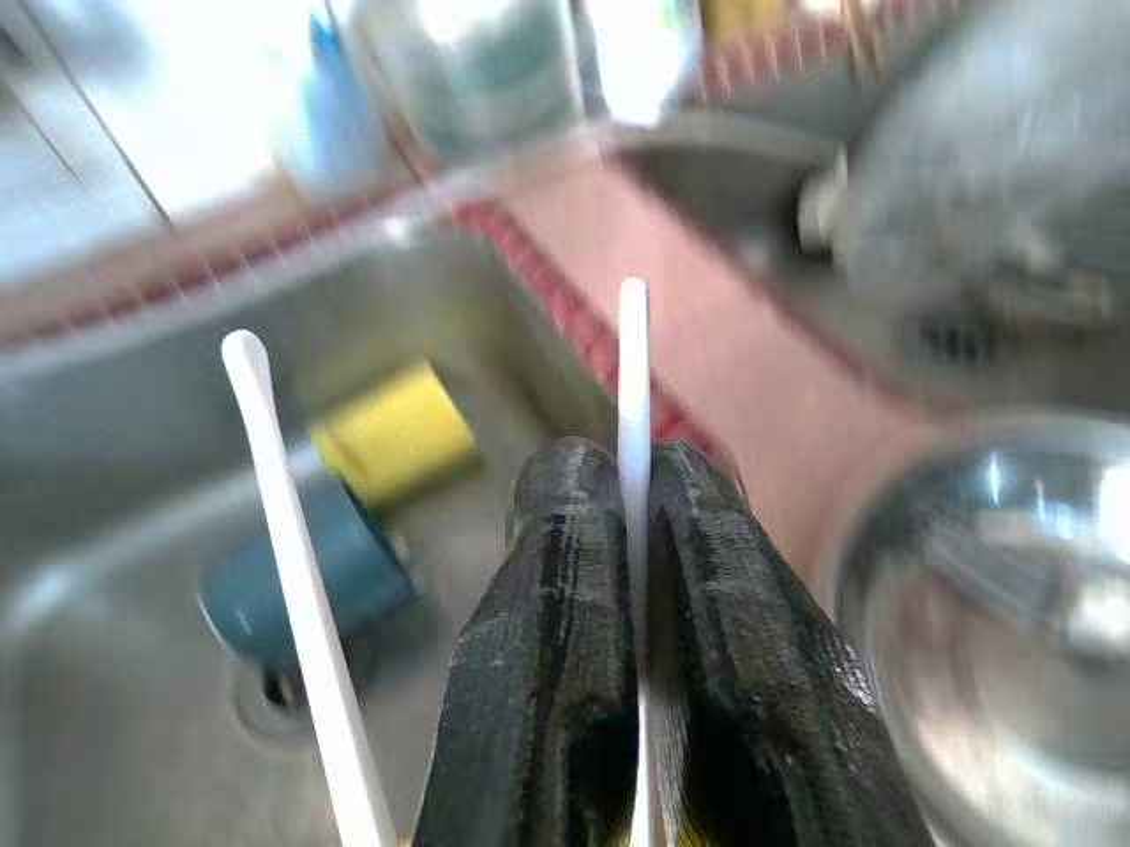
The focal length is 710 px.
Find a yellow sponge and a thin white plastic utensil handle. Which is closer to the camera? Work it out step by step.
Yellow sponge: at (394, 440), depth ≈ 46.0 cm
Thin white plastic utensil handle: at (632, 440), depth ≈ 9.3 cm
Comparison: 9.3 < 46.0
Closer to the camera: thin white plastic utensil handle
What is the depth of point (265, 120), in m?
0.38
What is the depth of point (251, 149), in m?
0.43
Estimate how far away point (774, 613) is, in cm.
6.3
